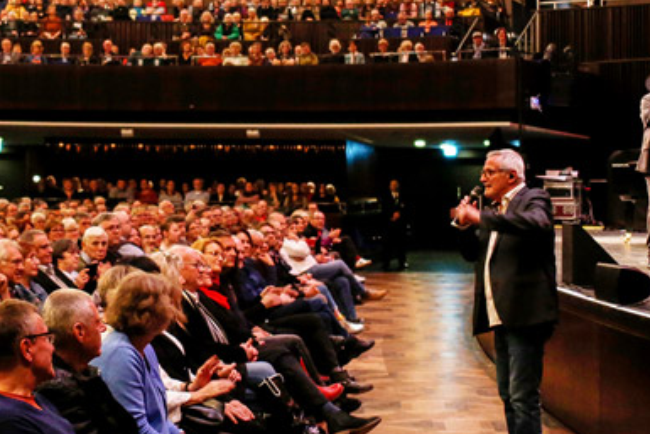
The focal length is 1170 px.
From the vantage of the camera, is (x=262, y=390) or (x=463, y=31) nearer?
(x=262, y=390)

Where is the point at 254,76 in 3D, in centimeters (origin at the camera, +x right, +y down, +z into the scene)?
(-109, -214, 1774)

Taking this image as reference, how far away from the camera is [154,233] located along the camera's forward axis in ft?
24.5

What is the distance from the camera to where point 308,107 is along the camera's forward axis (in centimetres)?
1764

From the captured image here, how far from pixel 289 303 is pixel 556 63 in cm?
1081

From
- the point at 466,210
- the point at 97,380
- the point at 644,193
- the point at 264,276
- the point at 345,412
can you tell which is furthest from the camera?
the point at 644,193

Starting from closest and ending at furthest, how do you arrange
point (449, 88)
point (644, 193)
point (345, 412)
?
point (345, 412) → point (644, 193) → point (449, 88)

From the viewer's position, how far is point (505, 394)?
16.5 feet

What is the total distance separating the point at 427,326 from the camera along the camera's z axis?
1029 cm

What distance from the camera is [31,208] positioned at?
10711 millimetres

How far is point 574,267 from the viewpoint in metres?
6.59

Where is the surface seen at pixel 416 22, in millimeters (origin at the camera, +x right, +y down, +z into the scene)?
(1445, -3090, 18545)

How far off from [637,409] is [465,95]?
11937mm

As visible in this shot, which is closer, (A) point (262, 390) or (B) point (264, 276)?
(A) point (262, 390)

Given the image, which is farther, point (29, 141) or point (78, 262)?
point (29, 141)

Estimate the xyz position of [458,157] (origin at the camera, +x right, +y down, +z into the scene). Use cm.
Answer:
(231, -105, 2060)

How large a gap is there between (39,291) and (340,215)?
1089cm

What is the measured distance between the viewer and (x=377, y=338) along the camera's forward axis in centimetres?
957

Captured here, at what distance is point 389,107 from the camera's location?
687 inches

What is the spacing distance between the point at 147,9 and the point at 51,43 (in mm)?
1785

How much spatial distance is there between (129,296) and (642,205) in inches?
442

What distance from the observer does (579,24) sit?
709 inches

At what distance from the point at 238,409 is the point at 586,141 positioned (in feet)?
45.1
